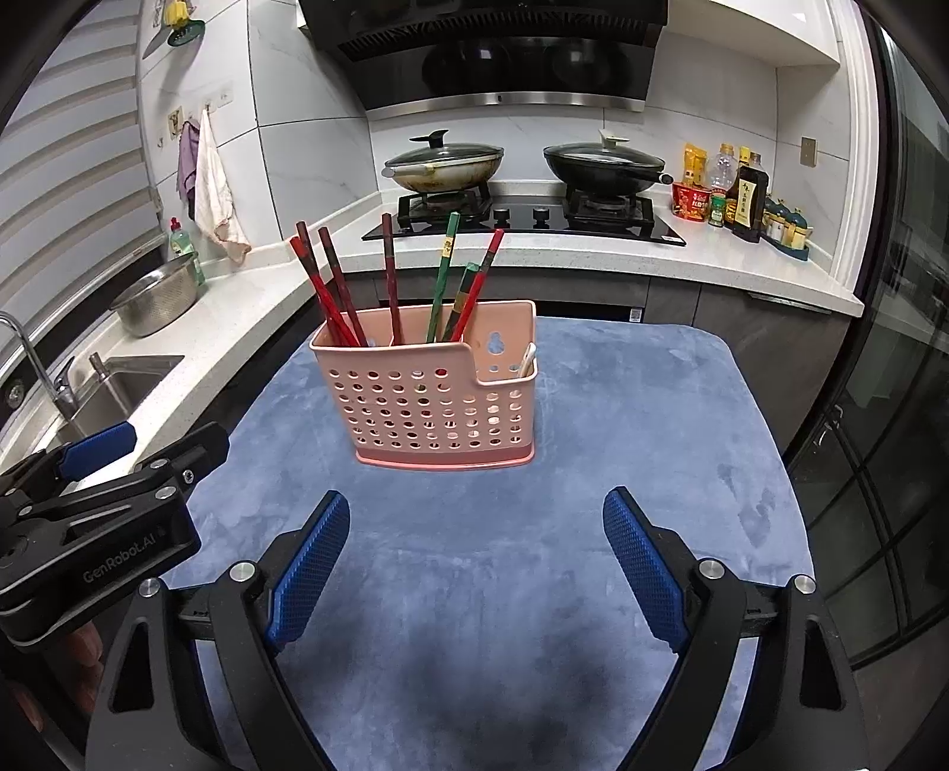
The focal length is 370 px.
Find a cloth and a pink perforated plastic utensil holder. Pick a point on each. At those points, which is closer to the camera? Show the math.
Cloth: at (215, 215), depth ≈ 61.6 cm
Pink perforated plastic utensil holder: at (416, 405), depth ≈ 30.7 cm
Comparison: 30.7 < 61.6
Closer: pink perforated plastic utensil holder
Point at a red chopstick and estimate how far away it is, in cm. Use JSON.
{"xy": [341, 333], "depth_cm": 31.8}
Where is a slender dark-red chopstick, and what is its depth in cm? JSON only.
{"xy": [397, 330], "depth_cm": 32.2}
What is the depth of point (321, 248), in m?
0.813
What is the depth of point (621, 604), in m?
0.244
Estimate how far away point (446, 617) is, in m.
0.252
